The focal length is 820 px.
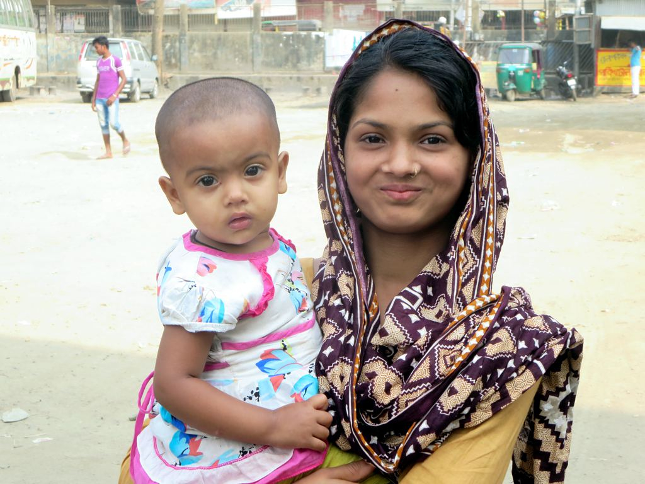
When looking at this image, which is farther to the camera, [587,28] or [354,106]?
[587,28]

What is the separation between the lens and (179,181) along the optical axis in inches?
70.9

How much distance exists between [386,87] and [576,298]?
12.7 ft

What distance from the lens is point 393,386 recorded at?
174 centimetres

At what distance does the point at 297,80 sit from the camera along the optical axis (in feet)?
89.1

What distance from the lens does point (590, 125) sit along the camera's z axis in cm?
1504

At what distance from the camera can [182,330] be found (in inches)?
66.2

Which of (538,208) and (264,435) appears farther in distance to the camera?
(538,208)

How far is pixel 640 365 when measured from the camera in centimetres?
434

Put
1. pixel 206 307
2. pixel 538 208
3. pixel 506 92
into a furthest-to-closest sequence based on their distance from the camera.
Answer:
pixel 506 92 → pixel 538 208 → pixel 206 307

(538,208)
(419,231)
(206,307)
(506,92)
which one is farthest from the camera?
(506,92)

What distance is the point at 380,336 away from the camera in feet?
5.92

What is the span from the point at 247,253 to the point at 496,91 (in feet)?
78.4

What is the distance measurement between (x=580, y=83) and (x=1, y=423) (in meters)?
22.9

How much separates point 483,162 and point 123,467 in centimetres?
113

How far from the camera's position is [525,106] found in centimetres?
2061

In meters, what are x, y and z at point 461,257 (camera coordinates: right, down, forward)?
(0.31, 0.03, 1.84)

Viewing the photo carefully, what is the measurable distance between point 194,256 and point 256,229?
15 cm

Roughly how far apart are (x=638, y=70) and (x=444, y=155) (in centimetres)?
2201

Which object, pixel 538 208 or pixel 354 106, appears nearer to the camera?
pixel 354 106

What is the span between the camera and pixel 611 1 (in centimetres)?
2219

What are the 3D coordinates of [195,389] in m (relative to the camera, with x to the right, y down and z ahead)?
(-0.26, 0.30, 1.69)

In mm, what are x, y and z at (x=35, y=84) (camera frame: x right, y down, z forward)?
(-9174, -5025, 26219)
